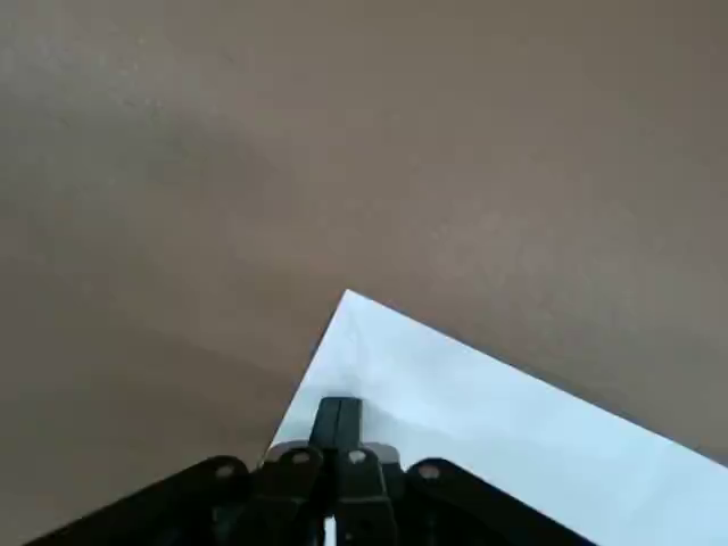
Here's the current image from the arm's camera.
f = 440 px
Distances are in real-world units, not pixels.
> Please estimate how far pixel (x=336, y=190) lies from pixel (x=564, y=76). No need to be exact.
4 inches.
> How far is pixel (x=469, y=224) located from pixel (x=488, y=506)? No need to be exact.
4 inches.
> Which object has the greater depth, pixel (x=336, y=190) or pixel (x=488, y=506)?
Pixel (x=336, y=190).
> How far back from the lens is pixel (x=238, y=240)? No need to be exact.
6 inches.
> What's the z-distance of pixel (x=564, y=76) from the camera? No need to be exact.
6 inches.
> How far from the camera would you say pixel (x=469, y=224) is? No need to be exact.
6 inches.
